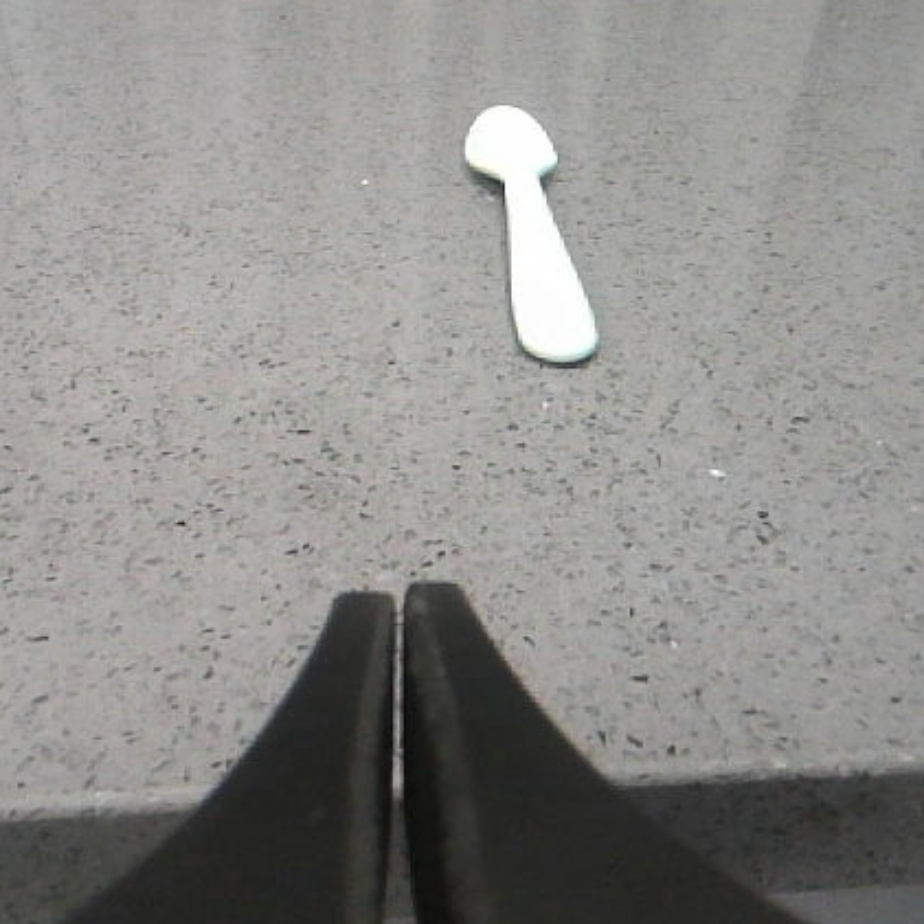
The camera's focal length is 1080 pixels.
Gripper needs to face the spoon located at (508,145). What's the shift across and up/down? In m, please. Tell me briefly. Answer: Correction is 0.047 m to the right and 0.009 m up.
